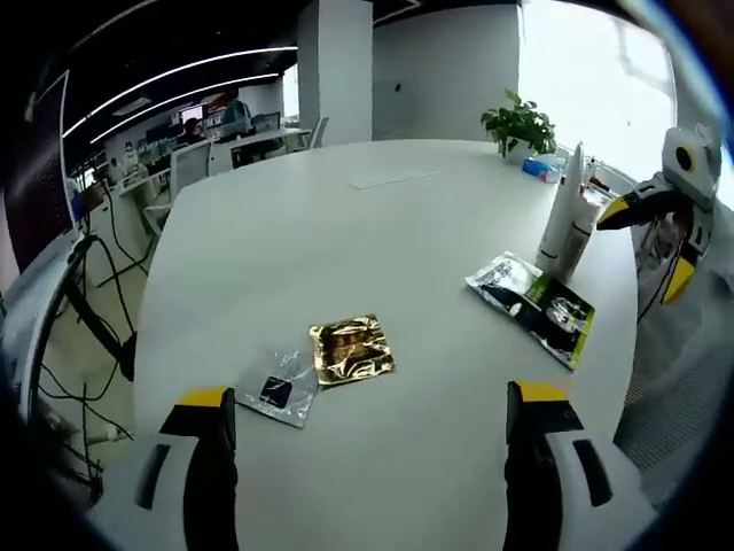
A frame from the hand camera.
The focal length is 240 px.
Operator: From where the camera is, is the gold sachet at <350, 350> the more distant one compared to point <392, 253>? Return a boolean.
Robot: False
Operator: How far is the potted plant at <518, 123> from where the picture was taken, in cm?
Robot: 75.2
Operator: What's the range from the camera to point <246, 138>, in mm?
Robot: 2085
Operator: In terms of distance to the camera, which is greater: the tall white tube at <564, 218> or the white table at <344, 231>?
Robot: white table
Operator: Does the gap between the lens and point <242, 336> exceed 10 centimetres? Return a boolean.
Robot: True
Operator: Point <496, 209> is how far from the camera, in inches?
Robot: 17.2
